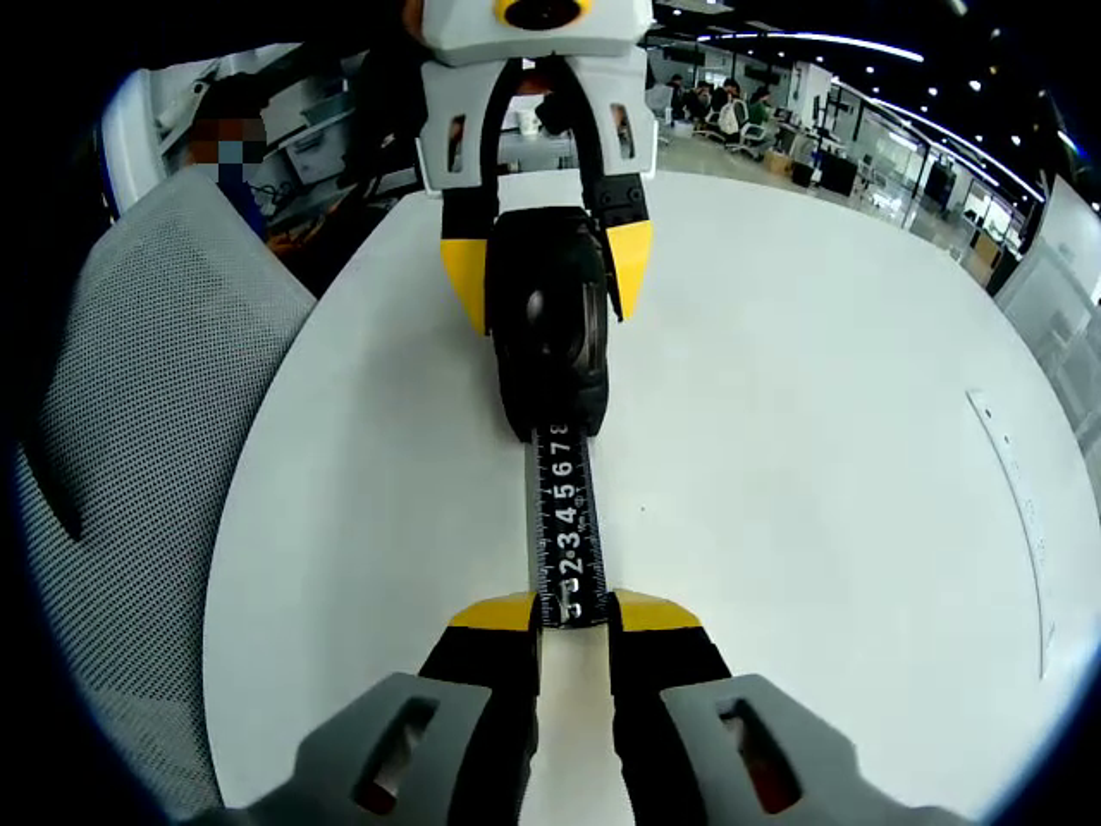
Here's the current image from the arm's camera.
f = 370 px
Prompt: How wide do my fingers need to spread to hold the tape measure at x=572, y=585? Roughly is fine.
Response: about 2 centimetres

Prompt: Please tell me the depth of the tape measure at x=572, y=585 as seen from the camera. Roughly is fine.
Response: about 11 centimetres

